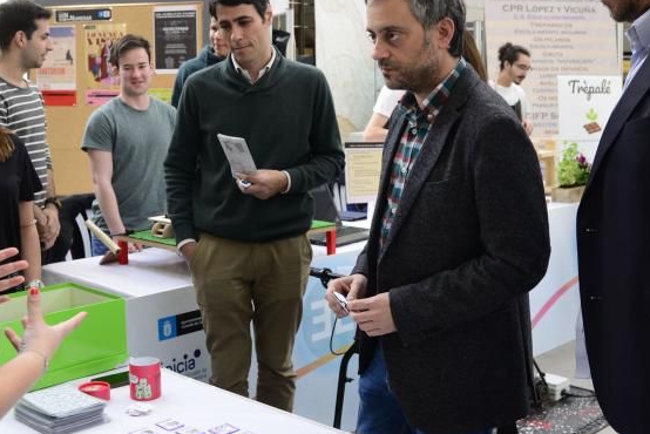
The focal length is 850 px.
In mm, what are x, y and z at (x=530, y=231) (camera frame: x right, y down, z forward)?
(392, 27, 1635)

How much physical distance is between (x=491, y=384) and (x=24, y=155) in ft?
5.46

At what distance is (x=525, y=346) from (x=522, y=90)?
444 centimetres

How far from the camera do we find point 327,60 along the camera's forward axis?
7.31 m

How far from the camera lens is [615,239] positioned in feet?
4.93

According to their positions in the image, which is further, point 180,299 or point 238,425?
point 180,299

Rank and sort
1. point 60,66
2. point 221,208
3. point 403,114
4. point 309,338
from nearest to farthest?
point 403,114 < point 221,208 < point 309,338 < point 60,66

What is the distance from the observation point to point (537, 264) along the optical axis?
164 centimetres

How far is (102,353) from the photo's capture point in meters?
2.02

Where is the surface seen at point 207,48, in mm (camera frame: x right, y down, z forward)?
(-540, -771, 3844)

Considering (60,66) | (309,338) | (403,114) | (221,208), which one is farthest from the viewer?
(60,66)

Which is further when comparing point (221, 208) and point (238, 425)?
point (221, 208)

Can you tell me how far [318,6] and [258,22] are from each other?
4.81 meters

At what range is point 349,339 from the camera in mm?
3466

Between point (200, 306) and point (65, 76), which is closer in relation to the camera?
point (200, 306)

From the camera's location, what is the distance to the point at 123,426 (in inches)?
67.8

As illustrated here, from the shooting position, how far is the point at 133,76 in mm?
3523

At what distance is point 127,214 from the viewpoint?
370 centimetres

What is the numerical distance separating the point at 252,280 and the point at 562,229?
2.45 metres

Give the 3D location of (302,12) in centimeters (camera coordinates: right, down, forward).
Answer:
(-20, -180, 737)

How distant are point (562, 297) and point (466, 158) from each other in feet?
10.8

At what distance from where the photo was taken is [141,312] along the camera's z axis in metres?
2.67

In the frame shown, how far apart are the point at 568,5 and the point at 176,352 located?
519cm
